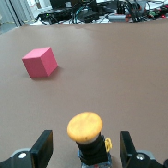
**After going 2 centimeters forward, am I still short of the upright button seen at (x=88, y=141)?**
No.

